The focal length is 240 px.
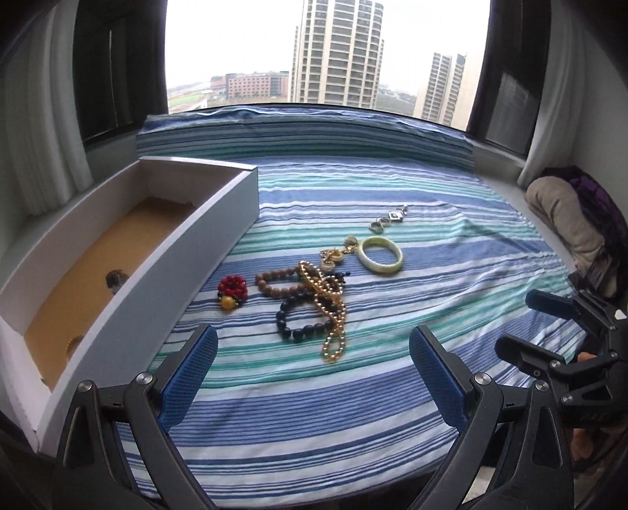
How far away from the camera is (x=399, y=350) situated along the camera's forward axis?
273 mm

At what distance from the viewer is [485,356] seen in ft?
0.859

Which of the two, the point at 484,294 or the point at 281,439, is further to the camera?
the point at 484,294

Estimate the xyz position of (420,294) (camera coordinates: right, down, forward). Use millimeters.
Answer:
(164, 52, 338)

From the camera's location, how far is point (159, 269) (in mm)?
219

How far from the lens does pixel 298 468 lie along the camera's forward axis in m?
0.169

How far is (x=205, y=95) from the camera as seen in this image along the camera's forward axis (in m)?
0.631

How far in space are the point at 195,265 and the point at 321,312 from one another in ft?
0.566

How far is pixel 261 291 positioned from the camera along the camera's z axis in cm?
31.9

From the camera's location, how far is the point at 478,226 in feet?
1.581

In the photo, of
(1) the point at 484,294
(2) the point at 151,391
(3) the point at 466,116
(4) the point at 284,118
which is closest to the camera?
(2) the point at 151,391

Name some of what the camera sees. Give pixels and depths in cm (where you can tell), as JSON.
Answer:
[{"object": "bolster", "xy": [306, 133], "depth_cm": 64.4}, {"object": "white box", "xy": [165, 275], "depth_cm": 23.0}, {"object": "ring", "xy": [116, 279]}, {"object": "pale green bangle", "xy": [382, 254]}, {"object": "brown bead bracelet", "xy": [275, 283]}, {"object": "dark bead bracelet", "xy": [300, 324]}]

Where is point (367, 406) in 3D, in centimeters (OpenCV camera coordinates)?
(6.0, 15.7, 22.2)

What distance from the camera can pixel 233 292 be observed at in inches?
11.82

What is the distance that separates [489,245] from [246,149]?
2.246ft

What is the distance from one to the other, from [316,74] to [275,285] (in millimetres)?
758

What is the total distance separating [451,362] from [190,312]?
29.7 centimetres

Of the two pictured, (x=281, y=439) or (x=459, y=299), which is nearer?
(x=281, y=439)
